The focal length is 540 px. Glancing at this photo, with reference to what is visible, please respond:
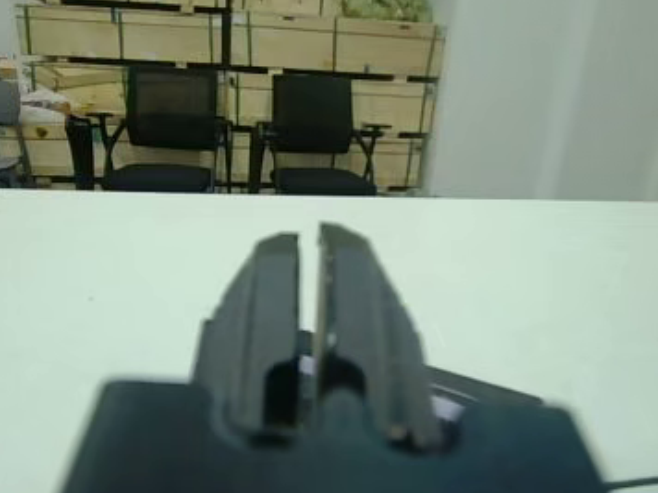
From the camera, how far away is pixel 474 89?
2.823 metres

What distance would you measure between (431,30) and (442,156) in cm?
62.2

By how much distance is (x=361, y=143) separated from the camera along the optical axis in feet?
9.246

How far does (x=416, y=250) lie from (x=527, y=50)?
8.636ft

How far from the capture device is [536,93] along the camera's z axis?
9.301 feet

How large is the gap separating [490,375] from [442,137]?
8.887 feet

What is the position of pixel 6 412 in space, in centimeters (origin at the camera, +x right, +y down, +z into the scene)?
(-13.7, 7.0, 21.9)

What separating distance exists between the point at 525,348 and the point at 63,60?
292.4 centimetres

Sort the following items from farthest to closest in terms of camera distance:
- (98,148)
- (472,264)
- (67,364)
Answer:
(98,148) > (472,264) > (67,364)

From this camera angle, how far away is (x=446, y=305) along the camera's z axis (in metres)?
0.368

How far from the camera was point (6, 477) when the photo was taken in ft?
0.601

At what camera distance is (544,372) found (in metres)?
0.288

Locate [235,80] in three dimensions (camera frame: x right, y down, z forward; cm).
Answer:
(-46.3, -81.8, 274.6)

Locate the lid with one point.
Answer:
(481, 390)

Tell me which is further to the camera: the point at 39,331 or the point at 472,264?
the point at 472,264

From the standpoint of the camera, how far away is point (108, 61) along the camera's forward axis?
2715 millimetres

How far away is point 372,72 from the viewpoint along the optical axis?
289.5 centimetres
